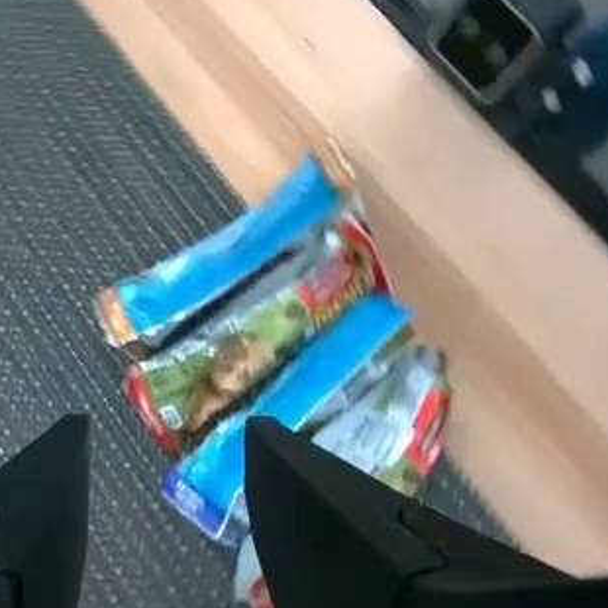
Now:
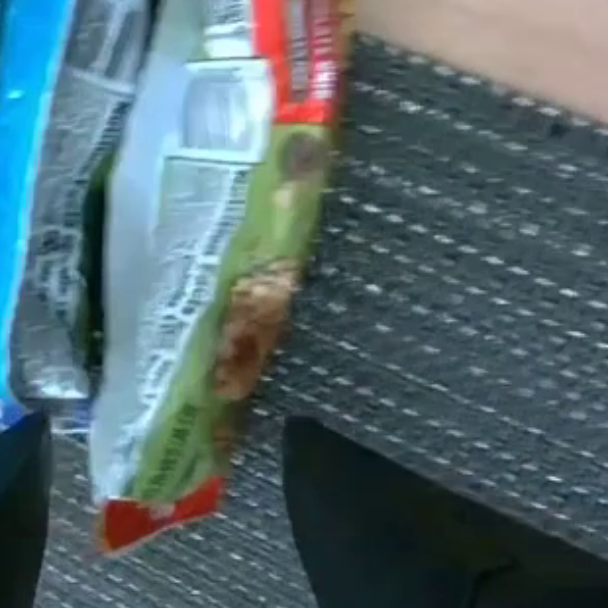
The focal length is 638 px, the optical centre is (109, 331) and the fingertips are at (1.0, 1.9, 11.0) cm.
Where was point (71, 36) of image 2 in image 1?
[348, 377]
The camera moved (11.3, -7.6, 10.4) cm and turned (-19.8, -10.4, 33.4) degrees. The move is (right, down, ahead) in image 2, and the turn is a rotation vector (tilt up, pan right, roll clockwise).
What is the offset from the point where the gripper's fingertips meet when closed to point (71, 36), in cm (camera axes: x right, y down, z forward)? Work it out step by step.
Same point in image 1: (348, 377)
Lens distortion: small
Without the rotation = (348, 377) rotated by (19.8, 10.4, -33.4) degrees = (424, -47)
Shift in x = 424 - 71 = 353 px
Pixels from centre = 424 - 109 = 315 px
Depth = (focal length × move right - pixels from centre × move ahead) / shift = (638 × 11.3 - 315 × 10.4) / 353 = (7209.4 - 3276) / 353 = 3933.4 / 353 = 11.1 cm
Right of the camera = (x - centre x) × depth / focal length = (71 - 109) × 11.1 / 638 = -0.7 cm
Down from the camera = (y - centre y) × depth / focal length = (36 - 331) × 11.1 / 638 = -5.1 cm
Offset = (right, down, depth) - fingertips = (-0.7, -5.1, 11.1) - (1.0, 1.9, 11.0) = (-1.7, -7.0, 0.1) cm
Would the fingertips close on that exact spot? no
